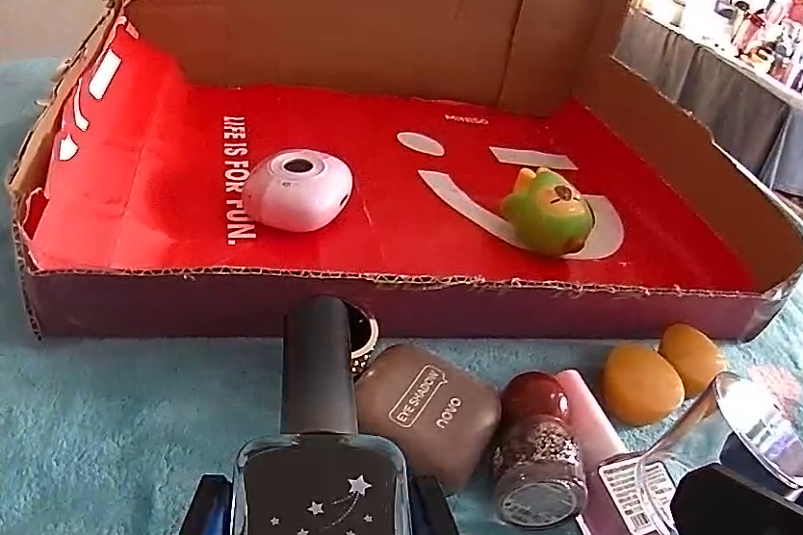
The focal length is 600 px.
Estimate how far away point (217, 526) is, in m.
0.104
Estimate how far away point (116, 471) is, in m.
0.175
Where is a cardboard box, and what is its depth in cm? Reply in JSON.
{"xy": [333, 25], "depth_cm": 37.6}
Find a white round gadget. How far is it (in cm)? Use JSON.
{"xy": [297, 190], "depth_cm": 25.8}
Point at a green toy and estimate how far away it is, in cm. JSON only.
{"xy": [548, 212], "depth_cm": 27.3}
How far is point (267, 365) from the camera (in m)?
0.216
